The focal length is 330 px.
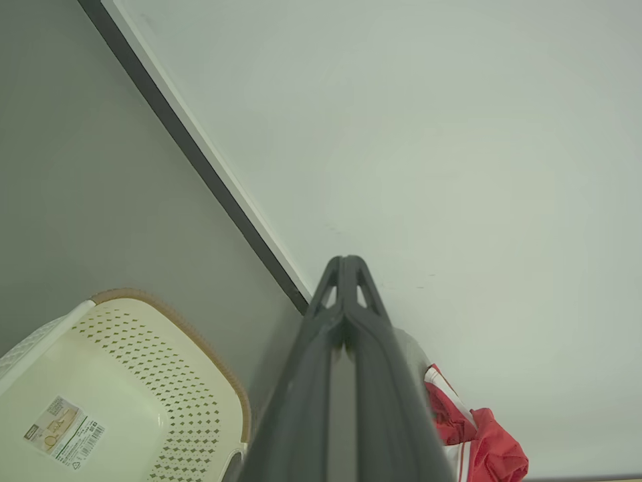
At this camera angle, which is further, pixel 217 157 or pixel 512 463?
pixel 217 157

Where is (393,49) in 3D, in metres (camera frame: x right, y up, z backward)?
(0.118, 0.309, -0.526)

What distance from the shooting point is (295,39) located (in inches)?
21.66

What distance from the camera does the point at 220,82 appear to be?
61.5 centimetres

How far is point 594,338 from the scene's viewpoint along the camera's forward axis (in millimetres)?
767

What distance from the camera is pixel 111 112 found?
601mm

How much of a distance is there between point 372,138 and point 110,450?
2.099ft

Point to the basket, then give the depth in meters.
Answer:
(99,395), 0.459 meters

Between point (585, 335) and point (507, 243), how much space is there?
380mm

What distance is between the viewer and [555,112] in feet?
1.71

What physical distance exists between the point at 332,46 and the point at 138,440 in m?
0.69

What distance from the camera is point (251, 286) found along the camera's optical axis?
2.621 feet

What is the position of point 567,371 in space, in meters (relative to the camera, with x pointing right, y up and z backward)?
(0.707, -0.375, -0.856)

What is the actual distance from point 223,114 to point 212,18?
0.15 m

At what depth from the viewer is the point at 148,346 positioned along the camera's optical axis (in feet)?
1.51

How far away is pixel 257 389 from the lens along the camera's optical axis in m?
0.71

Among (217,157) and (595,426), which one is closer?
(217,157)

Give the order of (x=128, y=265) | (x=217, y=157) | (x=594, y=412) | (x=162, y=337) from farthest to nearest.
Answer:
1. (x=594, y=412)
2. (x=217, y=157)
3. (x=128, y=265)
4. (x=162, y=337)
